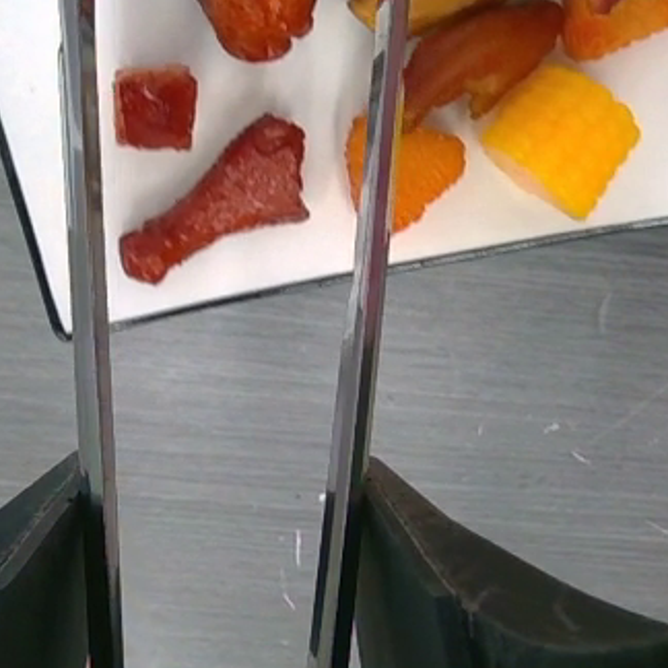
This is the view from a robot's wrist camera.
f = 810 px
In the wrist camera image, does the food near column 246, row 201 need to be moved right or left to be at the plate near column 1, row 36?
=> left
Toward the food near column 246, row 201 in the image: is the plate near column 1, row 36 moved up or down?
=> down
